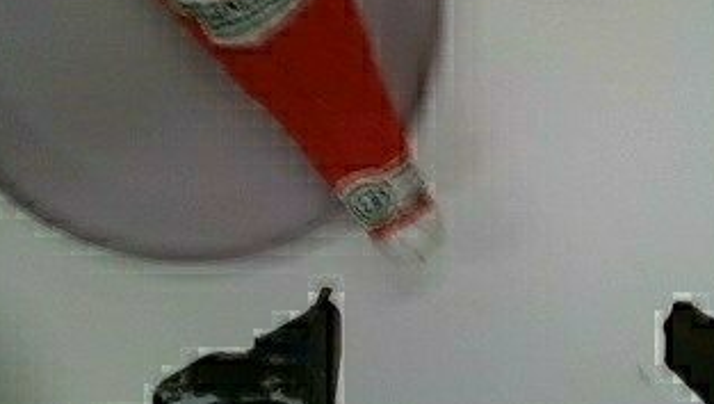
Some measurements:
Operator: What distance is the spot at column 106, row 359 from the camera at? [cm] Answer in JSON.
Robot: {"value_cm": 30.9}
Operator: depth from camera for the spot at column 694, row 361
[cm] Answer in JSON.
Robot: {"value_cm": 14.9}
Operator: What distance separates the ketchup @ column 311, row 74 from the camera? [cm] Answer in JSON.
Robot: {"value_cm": 27.2}
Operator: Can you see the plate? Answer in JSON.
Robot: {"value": true}
